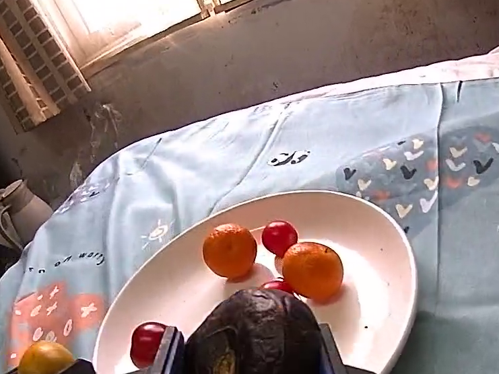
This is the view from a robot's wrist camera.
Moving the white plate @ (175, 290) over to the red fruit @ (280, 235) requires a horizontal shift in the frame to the right.
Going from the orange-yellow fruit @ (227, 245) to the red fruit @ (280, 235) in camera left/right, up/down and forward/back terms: 4.4 cm right, 0.8 cm up and 0.3 cm forward.
